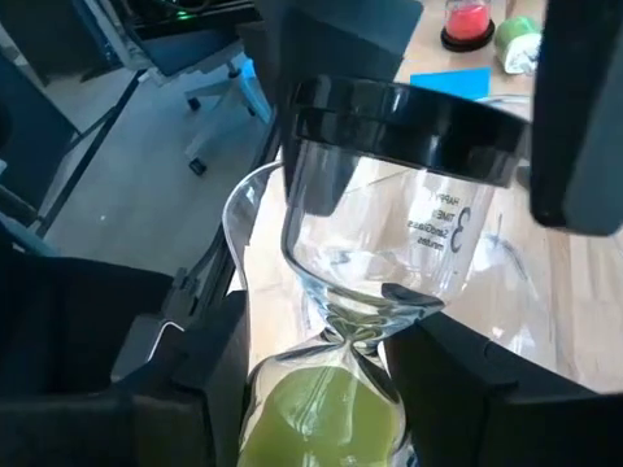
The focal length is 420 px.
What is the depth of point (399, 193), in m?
0.07
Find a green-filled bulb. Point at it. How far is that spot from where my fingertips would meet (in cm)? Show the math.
Where the fingertips would meet: at (324, 306), depth ≈ 10.9 cm
Green-filled bulb: at (329, 423), depth ≈ 7.7 cm
Ahead = object depth − fingertip depth = 7.7 − 10.9 = -3.2 cm
Right of the fingertips ≈ -0.2 cm
Down from the fingertips ≈ 1.6 cm
Straight-line distance = √(ahead² + right² + down²) = √((-3.2)² + (-0.2)² + 1.6²) = 3.6 cm
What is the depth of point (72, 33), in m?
2.18
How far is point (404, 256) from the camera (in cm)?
7.2
